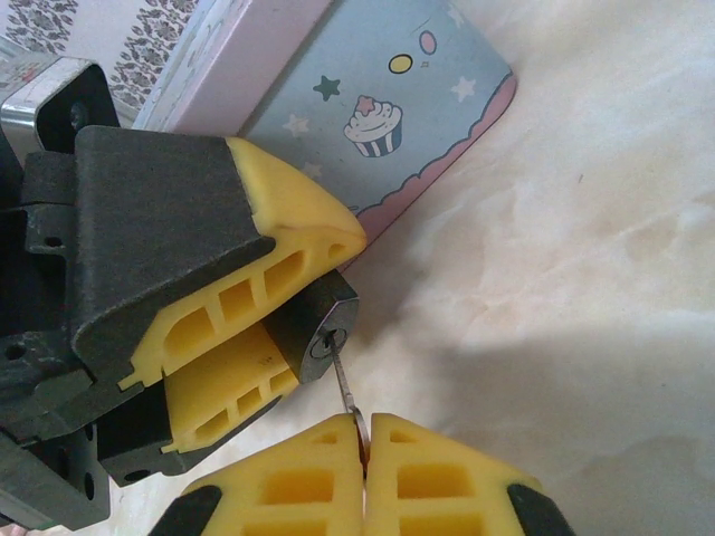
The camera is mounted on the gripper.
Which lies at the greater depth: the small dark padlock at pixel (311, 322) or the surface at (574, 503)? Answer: The small dark padlock at pixel (311, 322).
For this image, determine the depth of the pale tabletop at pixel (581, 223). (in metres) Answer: 0.098 metres.
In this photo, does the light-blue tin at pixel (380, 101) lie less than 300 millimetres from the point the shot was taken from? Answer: Yes.
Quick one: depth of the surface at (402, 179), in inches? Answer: 5.5 inches.
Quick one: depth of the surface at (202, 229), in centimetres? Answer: 8.7 centimetres.
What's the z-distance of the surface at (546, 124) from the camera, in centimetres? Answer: 11.6 centimetres.
